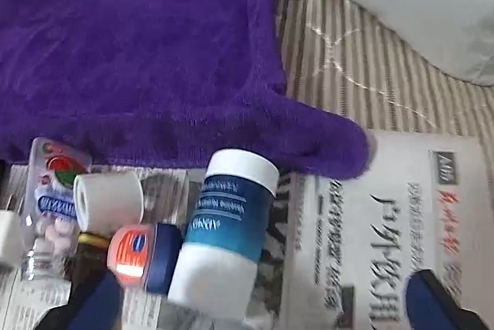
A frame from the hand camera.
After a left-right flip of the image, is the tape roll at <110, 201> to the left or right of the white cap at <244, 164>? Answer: right
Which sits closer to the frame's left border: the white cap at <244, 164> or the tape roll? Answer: the tape roll
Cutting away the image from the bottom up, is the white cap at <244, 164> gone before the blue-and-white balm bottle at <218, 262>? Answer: no
